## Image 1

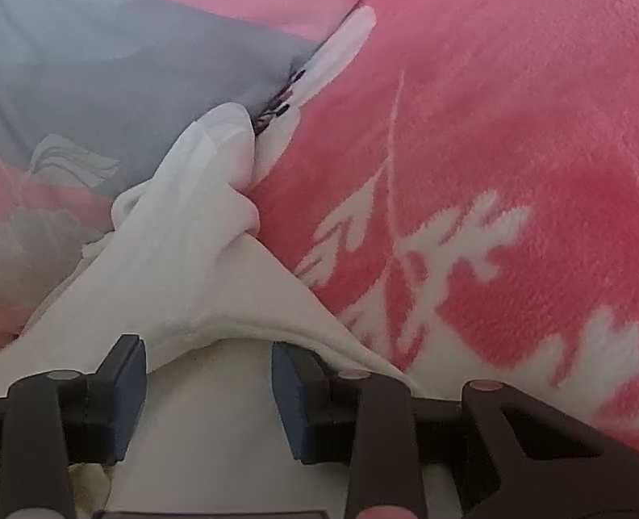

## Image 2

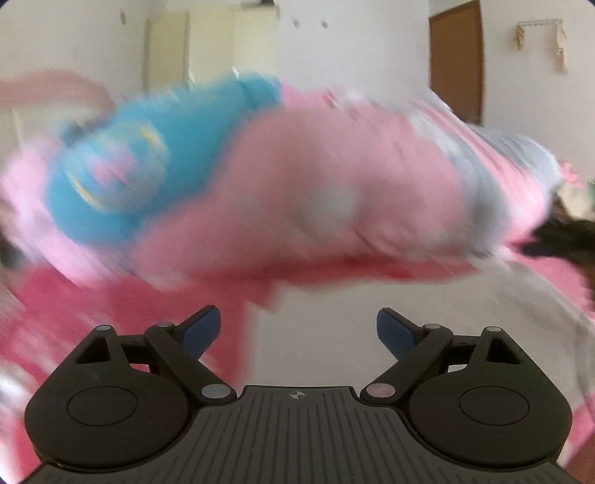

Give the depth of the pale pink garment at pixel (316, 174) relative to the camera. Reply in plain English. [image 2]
The camera is 0.37 meters from the pale pink garment at pixel (316, 174).
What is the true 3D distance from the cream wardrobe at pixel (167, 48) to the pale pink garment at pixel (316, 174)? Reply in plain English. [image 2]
Roughly 2.25 meters in a straight line.
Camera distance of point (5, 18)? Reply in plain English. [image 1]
The depth is 0.29 meters.
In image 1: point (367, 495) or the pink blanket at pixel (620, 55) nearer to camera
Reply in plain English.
It looks like point (367, 495) is nearer.
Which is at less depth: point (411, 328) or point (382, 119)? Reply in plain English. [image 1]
Point (411, 328).
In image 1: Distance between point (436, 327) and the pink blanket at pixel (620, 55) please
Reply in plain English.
About 0.09 meters apart.
